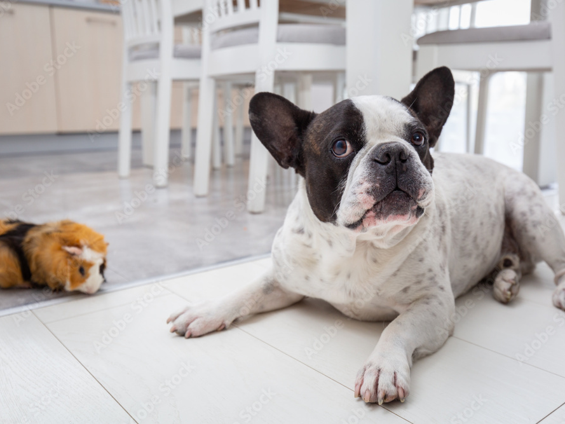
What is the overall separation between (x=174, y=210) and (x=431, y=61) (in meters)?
1.67

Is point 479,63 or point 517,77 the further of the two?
point 517,77

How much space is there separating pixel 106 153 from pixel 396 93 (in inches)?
179

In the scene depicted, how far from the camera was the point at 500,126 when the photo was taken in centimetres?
657

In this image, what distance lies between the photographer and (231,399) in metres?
1.04

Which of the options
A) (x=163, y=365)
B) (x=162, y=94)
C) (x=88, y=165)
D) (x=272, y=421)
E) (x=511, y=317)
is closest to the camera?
(x=272, y=421)

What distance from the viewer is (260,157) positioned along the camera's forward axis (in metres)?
2.77

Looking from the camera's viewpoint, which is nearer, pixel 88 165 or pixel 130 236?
pixel 130 236

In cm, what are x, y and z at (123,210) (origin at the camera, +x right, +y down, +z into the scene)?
(-91, -1, 291)

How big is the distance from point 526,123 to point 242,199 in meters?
2.05

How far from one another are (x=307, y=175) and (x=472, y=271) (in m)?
0.66

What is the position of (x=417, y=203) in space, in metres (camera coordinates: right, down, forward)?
(0.30, -0.02, 1.11)

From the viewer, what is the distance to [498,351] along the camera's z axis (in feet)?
4.08

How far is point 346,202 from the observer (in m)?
1.12

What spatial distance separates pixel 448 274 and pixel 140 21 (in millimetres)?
3325

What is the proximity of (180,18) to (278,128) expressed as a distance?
10.8 feet

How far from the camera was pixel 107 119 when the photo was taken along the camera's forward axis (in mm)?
5860

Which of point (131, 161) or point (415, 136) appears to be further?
point (131, 161)

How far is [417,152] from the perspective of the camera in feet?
4.07

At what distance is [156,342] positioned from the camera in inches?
51.4

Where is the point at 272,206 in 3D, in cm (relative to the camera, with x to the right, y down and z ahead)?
(-6, -4, 308)

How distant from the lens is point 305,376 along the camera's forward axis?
1130mm

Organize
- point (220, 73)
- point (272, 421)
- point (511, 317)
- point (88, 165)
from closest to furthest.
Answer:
point (272, 421) < point (511, 317) < point (220, 73) < point (88, 165)
